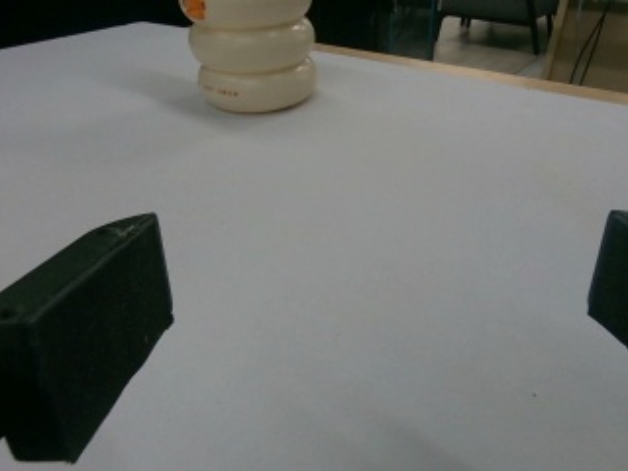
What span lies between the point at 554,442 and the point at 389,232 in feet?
0.393

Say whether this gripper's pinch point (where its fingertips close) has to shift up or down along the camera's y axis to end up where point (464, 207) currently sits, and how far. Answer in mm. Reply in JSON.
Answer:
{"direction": "up", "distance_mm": 25}

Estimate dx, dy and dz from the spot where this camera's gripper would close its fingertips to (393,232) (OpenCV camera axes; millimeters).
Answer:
(24, -10, 109)

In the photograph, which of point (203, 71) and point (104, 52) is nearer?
point (203, 71)

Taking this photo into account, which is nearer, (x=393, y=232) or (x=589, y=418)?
(x=589, y=418)

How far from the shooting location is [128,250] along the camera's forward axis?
7.7 centimetres

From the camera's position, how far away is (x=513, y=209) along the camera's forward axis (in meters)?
0.229

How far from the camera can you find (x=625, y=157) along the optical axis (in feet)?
0.875

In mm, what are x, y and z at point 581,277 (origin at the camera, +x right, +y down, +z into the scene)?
(122, 19, 184)

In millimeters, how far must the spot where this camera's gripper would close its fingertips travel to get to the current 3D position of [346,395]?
60

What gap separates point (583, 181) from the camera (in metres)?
0.247

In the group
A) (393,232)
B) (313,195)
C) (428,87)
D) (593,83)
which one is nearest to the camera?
(393,232)

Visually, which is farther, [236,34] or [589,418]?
[236,34]

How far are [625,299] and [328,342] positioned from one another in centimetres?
10.8

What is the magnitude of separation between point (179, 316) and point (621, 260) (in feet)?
0.523

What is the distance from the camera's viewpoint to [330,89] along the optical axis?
0.403 m

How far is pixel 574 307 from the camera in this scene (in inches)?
6.71

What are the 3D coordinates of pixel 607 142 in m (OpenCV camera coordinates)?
(0.209, -0.066, 0.285)

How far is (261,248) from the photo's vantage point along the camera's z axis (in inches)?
8.57

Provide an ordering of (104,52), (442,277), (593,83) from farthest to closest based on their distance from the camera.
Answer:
(593,83) > (104,52) > (442,277)

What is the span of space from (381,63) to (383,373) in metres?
0.394

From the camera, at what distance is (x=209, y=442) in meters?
0.139

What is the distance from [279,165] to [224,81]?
106 millimetres

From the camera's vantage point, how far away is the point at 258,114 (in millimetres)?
361

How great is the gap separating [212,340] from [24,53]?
58.2 centimetres

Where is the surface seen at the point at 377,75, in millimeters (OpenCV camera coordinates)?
(66, -163, 430)

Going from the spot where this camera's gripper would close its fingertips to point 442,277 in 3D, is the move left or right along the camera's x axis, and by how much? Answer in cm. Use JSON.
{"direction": "right", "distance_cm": 4.1}
